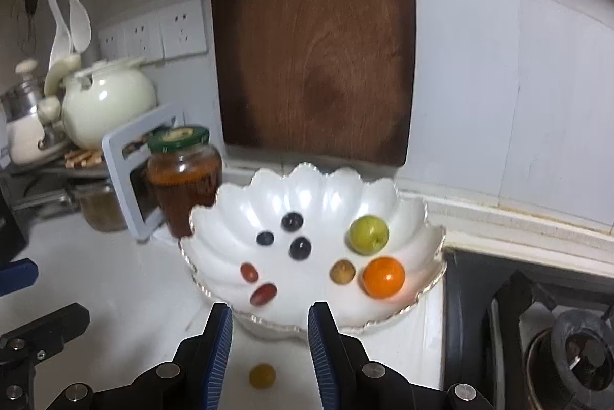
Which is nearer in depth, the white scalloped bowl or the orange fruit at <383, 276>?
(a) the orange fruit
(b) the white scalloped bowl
(a) the orange fruit
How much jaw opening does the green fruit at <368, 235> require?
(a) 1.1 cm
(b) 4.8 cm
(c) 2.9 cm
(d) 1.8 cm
(b) 4.8 cm
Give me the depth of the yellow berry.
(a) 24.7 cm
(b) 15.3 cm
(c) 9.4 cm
(a) 24.7 cm
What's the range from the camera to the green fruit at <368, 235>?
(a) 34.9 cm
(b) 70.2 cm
(a) 34.9 cm
